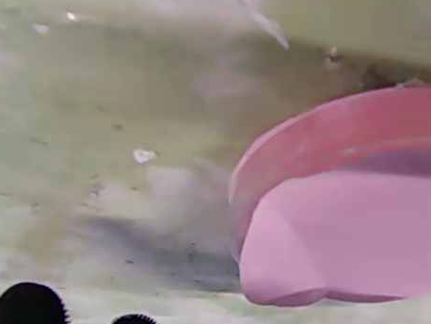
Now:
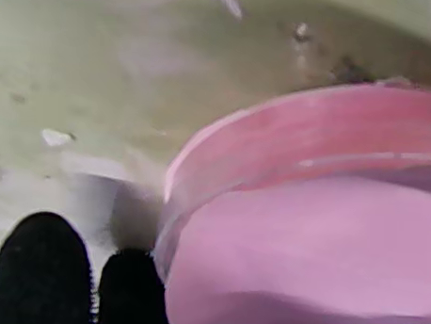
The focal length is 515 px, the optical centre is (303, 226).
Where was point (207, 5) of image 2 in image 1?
[262, 41]
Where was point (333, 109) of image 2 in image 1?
[364, 111]
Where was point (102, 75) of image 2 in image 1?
[181, 102]
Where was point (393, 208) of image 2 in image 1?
[419, 186]
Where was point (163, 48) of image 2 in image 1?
[228, 77]
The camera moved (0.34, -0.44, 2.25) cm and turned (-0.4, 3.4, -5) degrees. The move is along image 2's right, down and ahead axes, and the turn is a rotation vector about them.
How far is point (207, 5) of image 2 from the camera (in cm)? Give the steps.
Match in image 1: (262, 41)
Lens distortion: small
Without the rotation = (262, 41) rotated by (0.4, -3.4, 5) degrees = (248, 32)
Parallax in x = 248 - 207 = 41 px
Pixels from centre = 248 - 303 = -55 px
Depth = (focal length × move right - pixels from centre × move ahead) / parallax = (515 × 0.34 - (-55) × 2.25) / 41 = (175.1 - (-123.75)) / 41 = 298.85 / 41 = 7.3 cm
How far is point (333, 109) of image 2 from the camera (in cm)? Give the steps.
Match in image 1: (364, 111)
Lens distortion: small
Without the rotation = (364, 111) rotated by (0.4, -3.4, 5) degrees = (343, 112)
Parallax in x = 343 - 333 = 10 px
Pixels from centre = 343 - 303 = 40 px
Depth = (focal length × move right - pixels from centre × move ahead) / parallax = (515 × 0.34 - 40 × 2.25) / 10 = (175.1 - 90) / 10 = 85.1 / 10 = 8.5 cm
